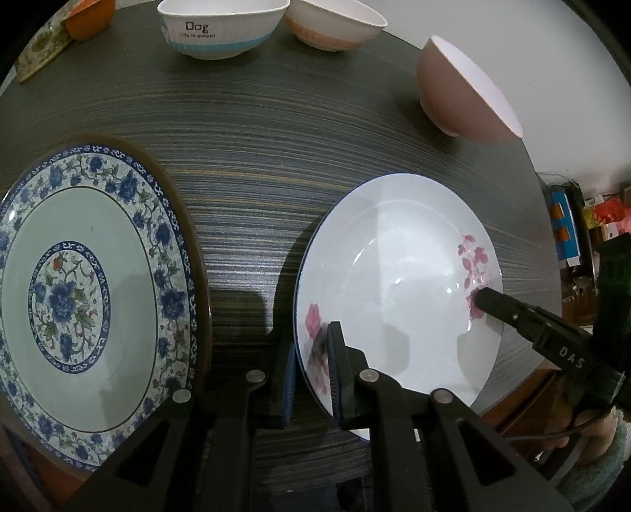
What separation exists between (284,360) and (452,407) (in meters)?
0.064

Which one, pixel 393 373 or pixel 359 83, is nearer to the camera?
pixel 393 373

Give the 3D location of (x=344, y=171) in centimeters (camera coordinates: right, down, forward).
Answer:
(1.9, -6.8, 16.1)

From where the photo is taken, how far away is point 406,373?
14.2cm

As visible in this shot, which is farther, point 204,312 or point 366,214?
point 366,214

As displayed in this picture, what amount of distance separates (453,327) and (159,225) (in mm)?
203

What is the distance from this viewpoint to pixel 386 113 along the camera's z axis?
0.193 meters

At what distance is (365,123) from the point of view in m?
0.179

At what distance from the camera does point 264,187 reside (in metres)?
0.139

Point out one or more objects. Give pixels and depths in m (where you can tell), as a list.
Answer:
- pink bowl [457, 91]: 0.135 m
- dark striped table [296, 130]: 0.153 m
- peach-banded bowl [335, 23]
- patterned box [43, 47]
- orange bowl [89, 17]
- blue-and-white floral plate [79, 291]

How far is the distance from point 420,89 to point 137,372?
15.62 inches

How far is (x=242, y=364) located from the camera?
0.383 feet

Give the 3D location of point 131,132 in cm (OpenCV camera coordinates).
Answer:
(-12.7, -9.3, 10.9)

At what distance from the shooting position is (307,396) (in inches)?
4.96

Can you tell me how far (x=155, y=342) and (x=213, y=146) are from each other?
120mm

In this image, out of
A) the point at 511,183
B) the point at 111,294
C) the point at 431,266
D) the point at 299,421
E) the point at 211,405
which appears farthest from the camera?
the point at 511,183

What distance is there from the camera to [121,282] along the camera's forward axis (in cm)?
9.3

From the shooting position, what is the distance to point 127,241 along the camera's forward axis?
3.76 inches
